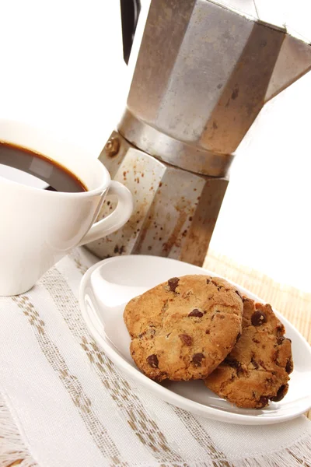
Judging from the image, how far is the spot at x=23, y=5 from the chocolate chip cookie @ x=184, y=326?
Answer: 0.430 m.
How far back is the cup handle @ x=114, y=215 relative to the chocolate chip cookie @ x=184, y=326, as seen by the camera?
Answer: 0.071 m.
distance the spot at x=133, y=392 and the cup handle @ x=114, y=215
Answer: 0.119 m.
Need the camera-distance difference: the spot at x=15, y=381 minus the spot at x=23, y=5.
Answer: -0.327 m.
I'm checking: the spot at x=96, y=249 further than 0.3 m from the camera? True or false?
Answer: True.
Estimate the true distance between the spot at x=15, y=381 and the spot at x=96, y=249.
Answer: 0.164 m.
